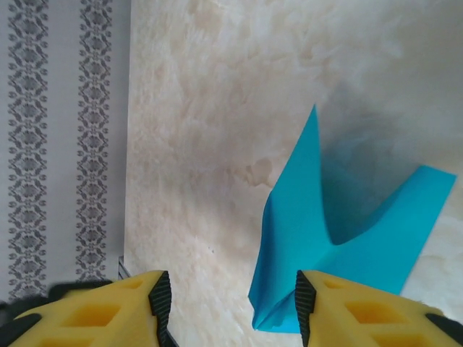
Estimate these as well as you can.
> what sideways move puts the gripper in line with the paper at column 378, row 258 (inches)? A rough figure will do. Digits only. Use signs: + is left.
-3
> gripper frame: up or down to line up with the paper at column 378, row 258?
down
